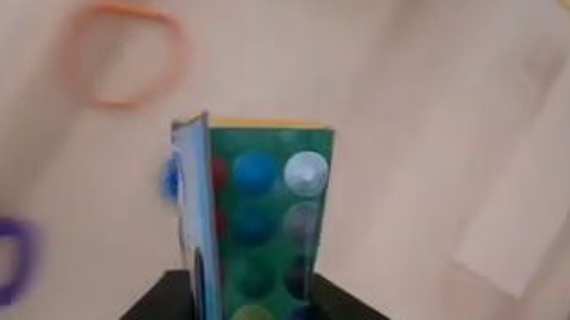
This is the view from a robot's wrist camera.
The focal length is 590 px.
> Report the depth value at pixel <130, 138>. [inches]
~11.6 in
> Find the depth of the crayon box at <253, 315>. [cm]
~8.9 cm
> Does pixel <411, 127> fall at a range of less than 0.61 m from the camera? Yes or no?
yes
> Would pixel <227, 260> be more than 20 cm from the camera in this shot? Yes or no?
no
